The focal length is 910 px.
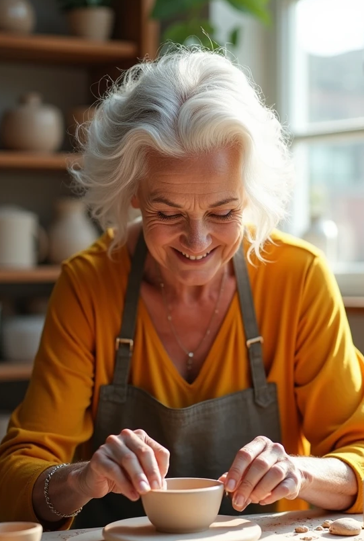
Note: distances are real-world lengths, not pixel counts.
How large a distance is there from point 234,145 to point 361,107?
191 centimetres

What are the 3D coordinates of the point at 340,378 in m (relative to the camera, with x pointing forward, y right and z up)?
(1.76, 0.31, -0.21)

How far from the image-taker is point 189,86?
1.72 metres

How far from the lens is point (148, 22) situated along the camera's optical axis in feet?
11.3

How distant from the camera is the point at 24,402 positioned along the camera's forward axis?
178cm

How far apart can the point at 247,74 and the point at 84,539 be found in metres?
2.63

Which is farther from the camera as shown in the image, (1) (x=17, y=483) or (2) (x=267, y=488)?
(1) (x=17, y=483)

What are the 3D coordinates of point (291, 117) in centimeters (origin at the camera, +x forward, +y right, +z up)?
(373, 45, 63)

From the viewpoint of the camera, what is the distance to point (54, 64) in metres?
3.76

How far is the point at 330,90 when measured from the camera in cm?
360

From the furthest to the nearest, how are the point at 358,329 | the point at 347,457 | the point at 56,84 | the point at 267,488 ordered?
1. the point at 56,84
2. the point at 358,329
3. the point at 347,457
4. the point at 267,488

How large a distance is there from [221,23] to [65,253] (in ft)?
3.64

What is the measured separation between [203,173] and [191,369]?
45 cm

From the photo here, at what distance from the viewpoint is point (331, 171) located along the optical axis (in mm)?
3587

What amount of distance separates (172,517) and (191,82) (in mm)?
850

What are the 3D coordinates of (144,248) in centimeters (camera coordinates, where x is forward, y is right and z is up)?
(196, -8, 5)

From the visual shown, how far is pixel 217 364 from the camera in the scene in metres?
1.85

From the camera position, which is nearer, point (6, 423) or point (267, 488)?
point (267, 488)

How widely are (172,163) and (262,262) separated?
36 centimetres

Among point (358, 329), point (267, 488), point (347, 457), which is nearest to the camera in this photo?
point (267, 488)

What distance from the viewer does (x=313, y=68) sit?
368 cm

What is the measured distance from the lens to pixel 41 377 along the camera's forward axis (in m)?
1.80

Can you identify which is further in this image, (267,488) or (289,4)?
(289,4)
